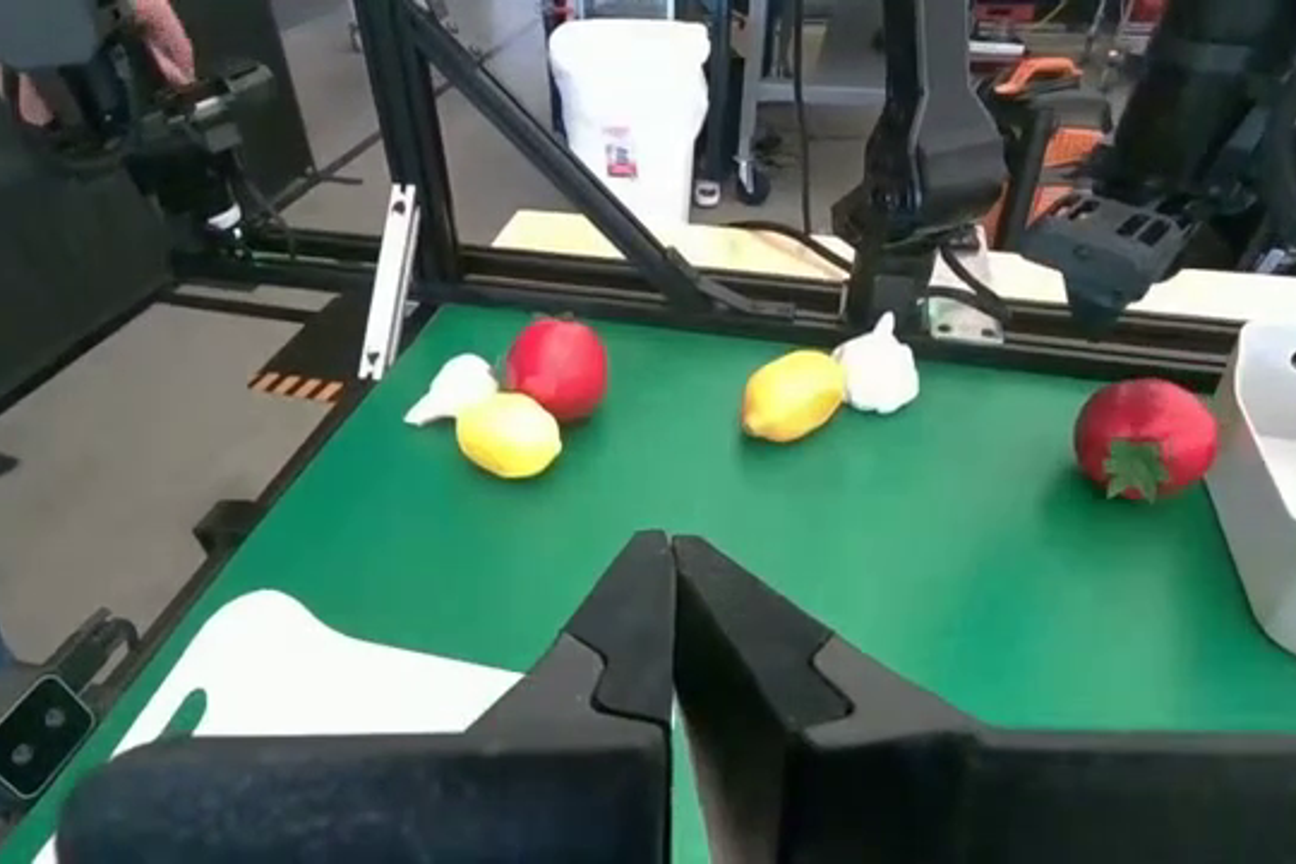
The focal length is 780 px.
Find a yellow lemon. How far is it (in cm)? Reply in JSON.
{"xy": [505, 428], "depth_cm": 47.4}
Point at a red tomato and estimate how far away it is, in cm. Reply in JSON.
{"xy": [1146, 430], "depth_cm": 42.8}
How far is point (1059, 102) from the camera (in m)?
1.77
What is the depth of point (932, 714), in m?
0.06
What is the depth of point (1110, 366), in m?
0.54
